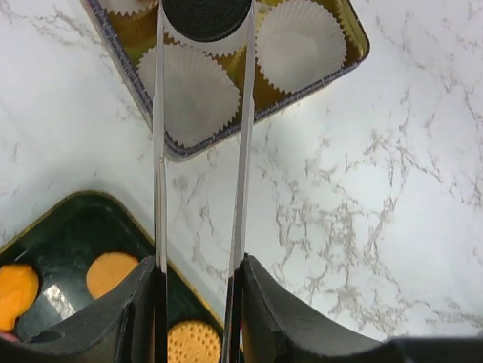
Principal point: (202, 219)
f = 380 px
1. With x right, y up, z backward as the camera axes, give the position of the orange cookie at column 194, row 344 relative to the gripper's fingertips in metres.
(-0.005, -0.081, -0.147)
